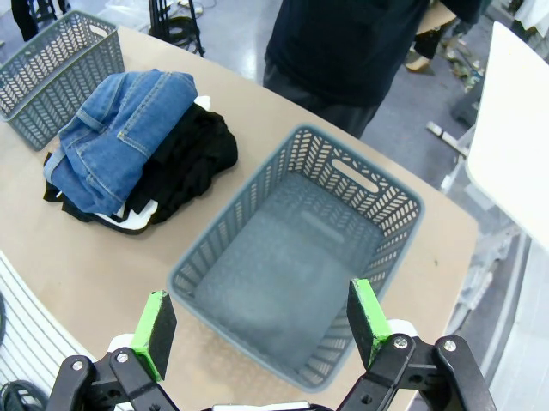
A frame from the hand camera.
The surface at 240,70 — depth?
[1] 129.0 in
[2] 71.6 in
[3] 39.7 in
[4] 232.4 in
2
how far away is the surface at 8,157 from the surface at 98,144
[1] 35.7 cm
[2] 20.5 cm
1
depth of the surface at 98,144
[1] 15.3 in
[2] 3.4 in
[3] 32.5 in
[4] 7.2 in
1
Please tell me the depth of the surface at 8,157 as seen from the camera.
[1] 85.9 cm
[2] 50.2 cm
2
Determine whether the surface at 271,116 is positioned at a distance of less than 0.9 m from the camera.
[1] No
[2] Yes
2
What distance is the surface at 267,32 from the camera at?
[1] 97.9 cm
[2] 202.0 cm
2
